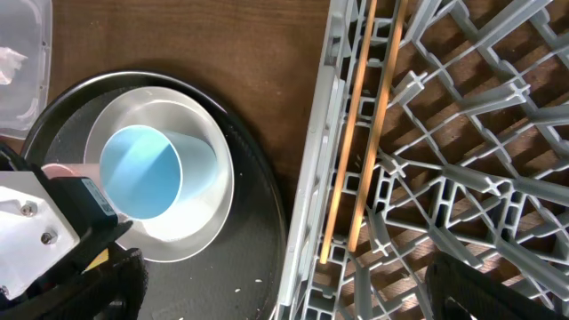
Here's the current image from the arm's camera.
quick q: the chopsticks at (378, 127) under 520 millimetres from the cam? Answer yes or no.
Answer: yes
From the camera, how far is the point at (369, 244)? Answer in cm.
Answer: 27.2 centimetres
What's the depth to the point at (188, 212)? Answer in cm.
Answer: 31.9 centimetres
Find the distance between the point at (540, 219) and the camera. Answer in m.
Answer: 0.232 metres
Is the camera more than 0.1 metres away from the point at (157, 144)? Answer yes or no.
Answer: yes
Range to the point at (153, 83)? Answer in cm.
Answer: 30.4 centimetres
